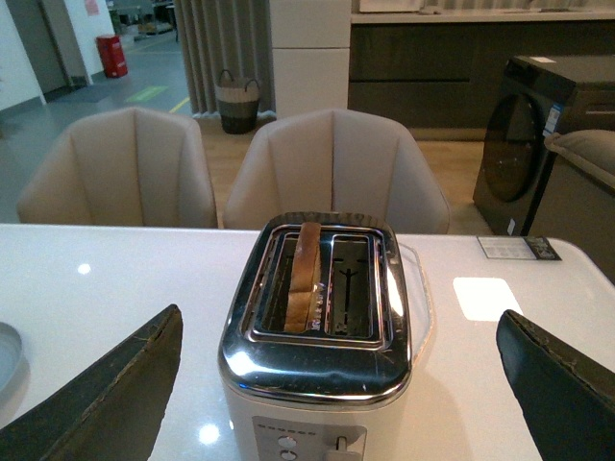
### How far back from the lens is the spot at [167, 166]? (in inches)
37.0

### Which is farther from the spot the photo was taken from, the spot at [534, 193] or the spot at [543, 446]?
spot at [534, 193]

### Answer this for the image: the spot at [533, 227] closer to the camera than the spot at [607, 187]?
no

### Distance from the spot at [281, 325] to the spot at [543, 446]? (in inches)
10.5

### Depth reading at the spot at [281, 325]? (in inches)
13.3

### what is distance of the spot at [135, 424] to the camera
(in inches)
3.1

